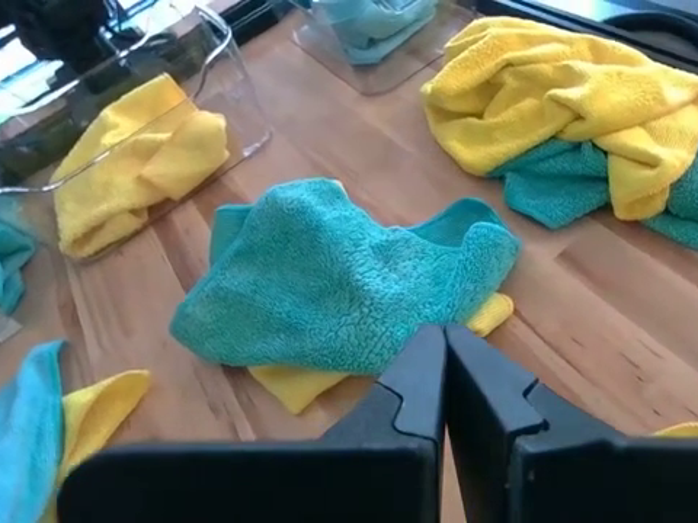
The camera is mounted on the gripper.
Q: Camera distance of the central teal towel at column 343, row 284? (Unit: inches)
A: 11.4 in
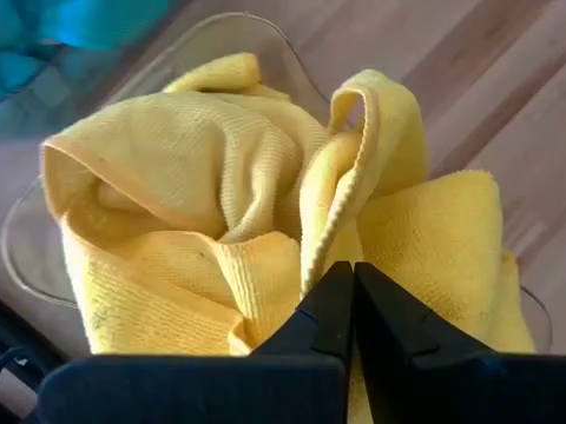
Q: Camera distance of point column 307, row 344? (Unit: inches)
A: 2.4 in
